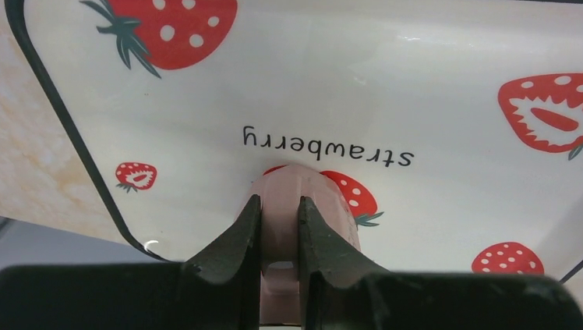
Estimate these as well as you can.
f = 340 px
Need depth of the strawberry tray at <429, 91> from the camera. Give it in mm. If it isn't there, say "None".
175
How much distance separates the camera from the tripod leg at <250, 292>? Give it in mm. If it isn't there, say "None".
None
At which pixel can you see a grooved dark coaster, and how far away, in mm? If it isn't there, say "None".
None
